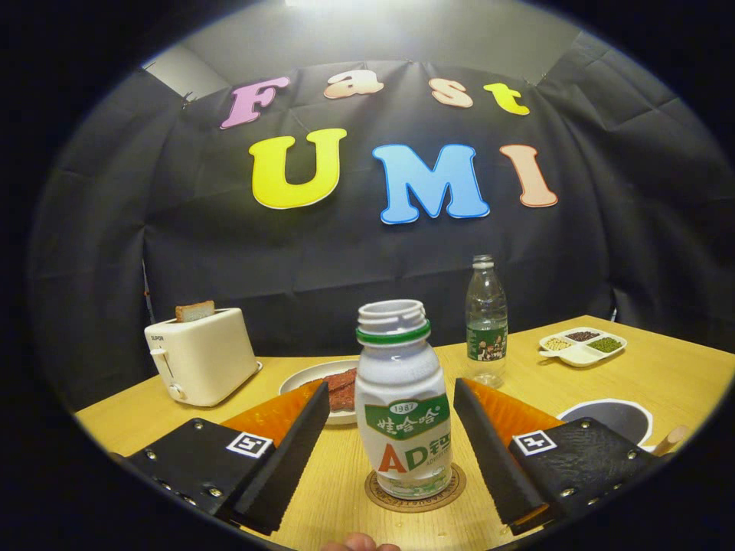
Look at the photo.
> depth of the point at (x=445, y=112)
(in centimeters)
69.9 cm
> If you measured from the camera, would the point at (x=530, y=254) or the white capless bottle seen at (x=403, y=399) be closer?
The white capless bottle seen at (x=403, y=399)
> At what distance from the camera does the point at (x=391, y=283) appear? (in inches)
27.7 in
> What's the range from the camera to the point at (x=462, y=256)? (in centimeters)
70.9 cm
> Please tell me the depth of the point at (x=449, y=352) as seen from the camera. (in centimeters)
49.1 cm
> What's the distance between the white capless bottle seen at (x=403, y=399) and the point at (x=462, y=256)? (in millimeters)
673 mm
